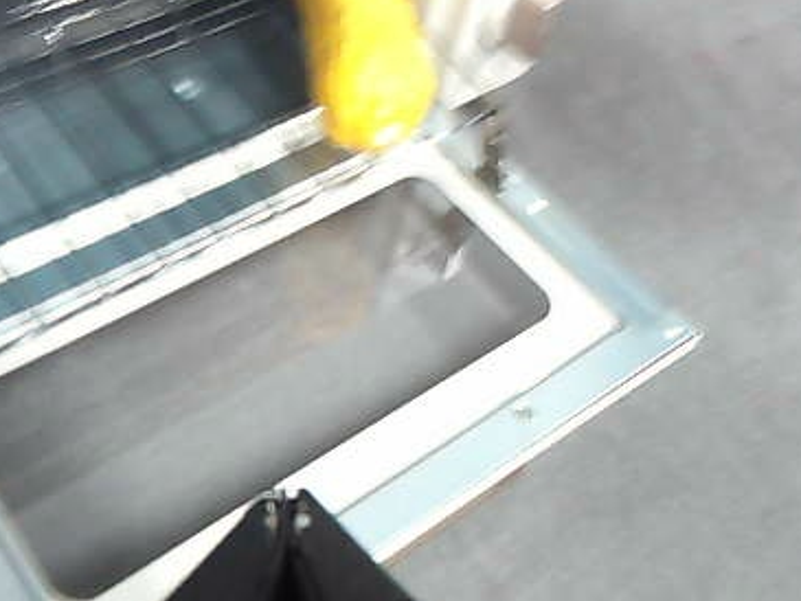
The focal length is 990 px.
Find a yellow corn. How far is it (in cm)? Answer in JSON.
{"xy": [369, 55], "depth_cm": 38.6}
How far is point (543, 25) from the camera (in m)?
0.452
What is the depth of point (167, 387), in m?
0.396
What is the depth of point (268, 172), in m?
0.436
